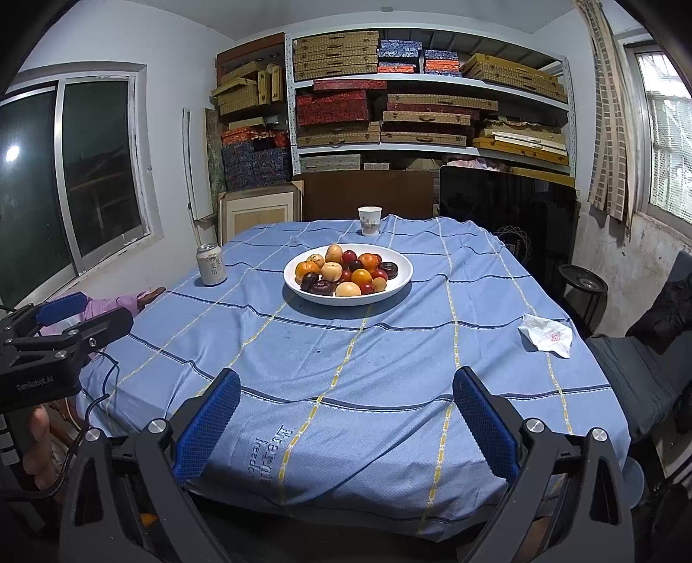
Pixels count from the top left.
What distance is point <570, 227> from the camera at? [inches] 50.5 inches
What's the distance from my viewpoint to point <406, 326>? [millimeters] 410 millimeters
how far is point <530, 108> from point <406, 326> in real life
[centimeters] 199.8 centimeters
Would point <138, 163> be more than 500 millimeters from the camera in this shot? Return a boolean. True
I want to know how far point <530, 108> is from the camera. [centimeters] 120.3 centimeters
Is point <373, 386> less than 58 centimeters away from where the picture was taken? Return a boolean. True
